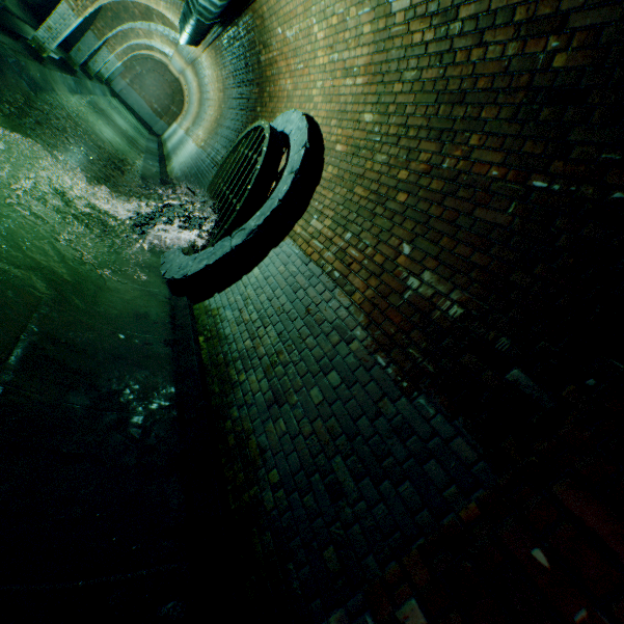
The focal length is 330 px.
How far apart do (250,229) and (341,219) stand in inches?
51.2

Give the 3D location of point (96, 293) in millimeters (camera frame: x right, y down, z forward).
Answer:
(-2657, -229, 4071)

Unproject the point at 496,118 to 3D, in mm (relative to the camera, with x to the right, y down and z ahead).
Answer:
(1298, -1356, 2330)

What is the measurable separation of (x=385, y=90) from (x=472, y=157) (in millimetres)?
1571

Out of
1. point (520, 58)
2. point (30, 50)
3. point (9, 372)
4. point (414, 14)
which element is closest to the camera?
point (520, 58)

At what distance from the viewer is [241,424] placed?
9.19ft

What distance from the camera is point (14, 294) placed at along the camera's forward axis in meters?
3.23

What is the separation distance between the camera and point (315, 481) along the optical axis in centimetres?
212

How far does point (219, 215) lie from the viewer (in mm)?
5453

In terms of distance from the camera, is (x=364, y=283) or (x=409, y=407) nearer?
(x=409, y=407)

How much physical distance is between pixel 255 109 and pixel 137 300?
229 inches

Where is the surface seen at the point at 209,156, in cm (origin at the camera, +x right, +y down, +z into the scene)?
(-315, -477, 1014)

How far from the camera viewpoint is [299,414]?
2.49 metres

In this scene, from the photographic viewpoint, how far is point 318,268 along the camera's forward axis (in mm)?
3378

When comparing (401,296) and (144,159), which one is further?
(144,159)

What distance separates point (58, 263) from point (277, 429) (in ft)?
12.2

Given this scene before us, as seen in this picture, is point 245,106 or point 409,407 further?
point 245,106

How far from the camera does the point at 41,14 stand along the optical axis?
22.1m

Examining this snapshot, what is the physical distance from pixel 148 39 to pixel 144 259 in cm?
1866

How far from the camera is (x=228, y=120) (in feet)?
33.8

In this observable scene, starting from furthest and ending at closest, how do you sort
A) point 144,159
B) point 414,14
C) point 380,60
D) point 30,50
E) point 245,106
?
1. point 144,159
2. point 30,50
3. point 245,106
4. point 380,60
5. point 414,14

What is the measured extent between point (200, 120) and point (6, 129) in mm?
11520

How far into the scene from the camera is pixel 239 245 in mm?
4259
